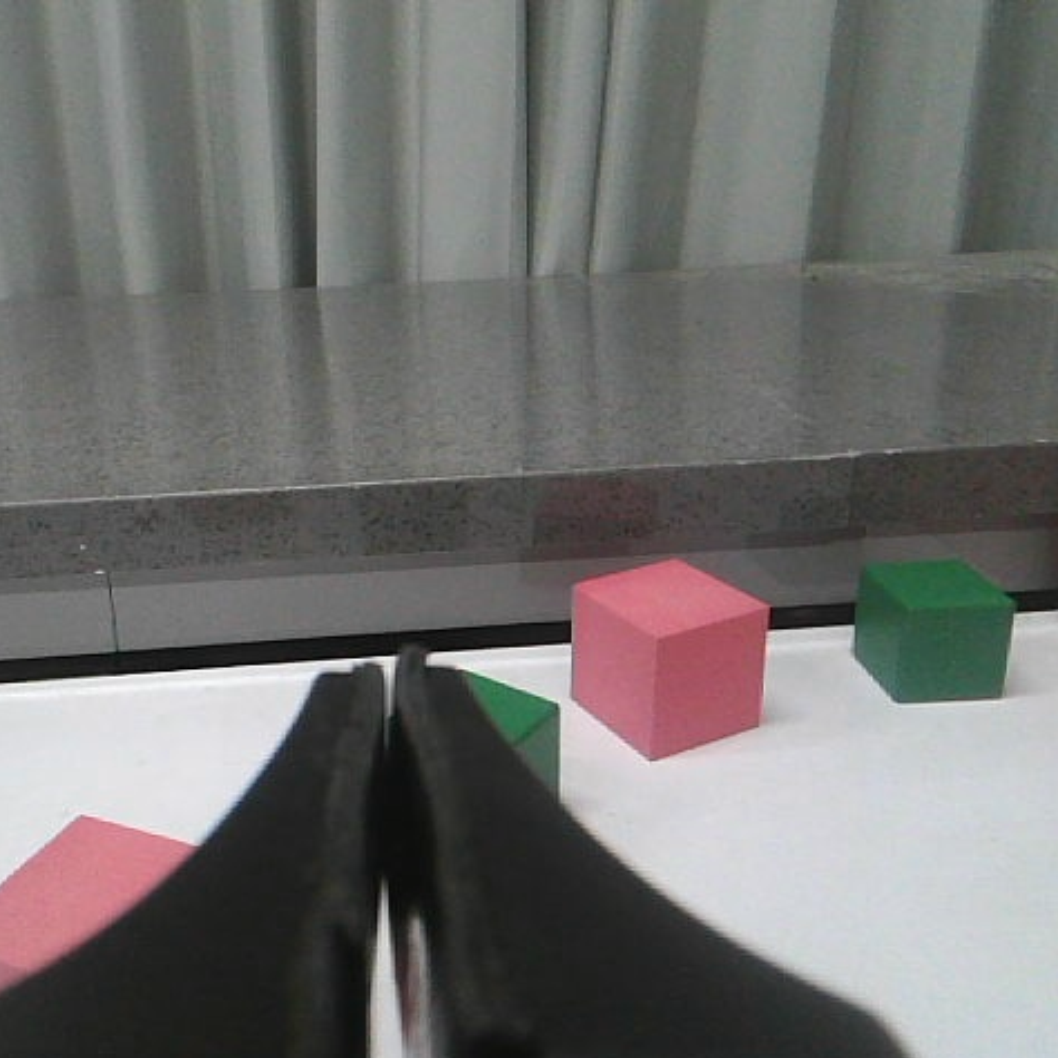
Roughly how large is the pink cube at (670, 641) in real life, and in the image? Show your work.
Physical size: about 8.8 cm
Opposite edges: (670, 561), (670, 753)
Size in the image = 753 - 561 = 192 px
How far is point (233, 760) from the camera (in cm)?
49.1
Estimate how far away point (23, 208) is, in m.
1.090
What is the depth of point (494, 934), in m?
0.065
